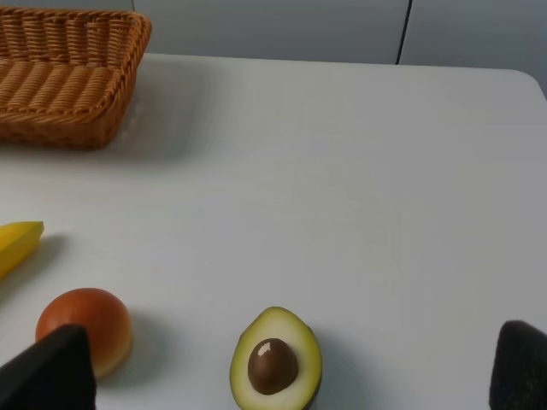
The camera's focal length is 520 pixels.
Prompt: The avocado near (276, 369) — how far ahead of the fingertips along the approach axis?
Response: About 0.174 metres.

